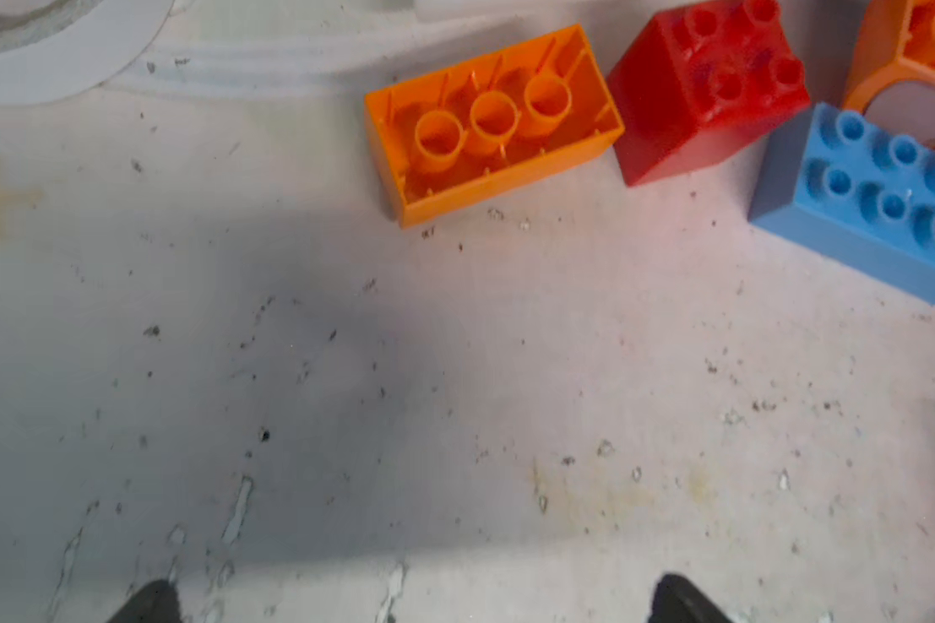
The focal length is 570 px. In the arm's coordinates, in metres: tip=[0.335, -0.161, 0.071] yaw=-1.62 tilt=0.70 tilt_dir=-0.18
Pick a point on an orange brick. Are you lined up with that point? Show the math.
Orange brick: pixel (491, 122)
Where the gripper would land if lowered vertically: (389, 518)
Offset right in the picture ≈ 0.027 m
Offset up in the picture ≈ 0.099 m
Picture right, in the arm's axes = (cos(yaw), sin(yaw)) = (cos(-1.62), sin(-1.62)) = (-0.049, -0.999)
Picture up, in the arm's axes = (-sin(yaw), cos(yaw)) = (0.999, -0.049)
Move = offset right · picture right + offset up · picture up = 0.027 · (-0.049, -0.999) + 0.099 · (0.999, -0.049) = (0.098, -0.032) m
Goal = tip + move = (0.335, -0.161) + (0.098, -0.032) = (0.433, -0.193) m
Distance to move = √(0.098² + (-0.032)²) = 0.103 m
Lined up (within 0.02 m)? 0.103 ≥ 0.02, so no
